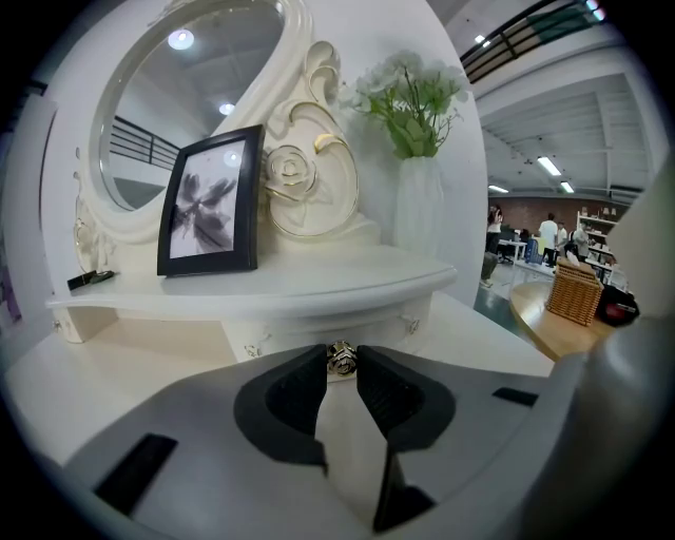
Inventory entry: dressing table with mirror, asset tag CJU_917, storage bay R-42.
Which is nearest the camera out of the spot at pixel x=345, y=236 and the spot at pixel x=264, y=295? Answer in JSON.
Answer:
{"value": "spot at pixel x=264, y=295"}
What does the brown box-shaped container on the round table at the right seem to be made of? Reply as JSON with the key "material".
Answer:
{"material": "wicker"}
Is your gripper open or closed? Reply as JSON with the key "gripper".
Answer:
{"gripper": "open"}
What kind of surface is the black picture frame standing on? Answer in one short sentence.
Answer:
It is standing on the white top of an ornate dressing table with a mirror.
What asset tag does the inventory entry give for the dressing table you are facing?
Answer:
Asset tag CJU_917
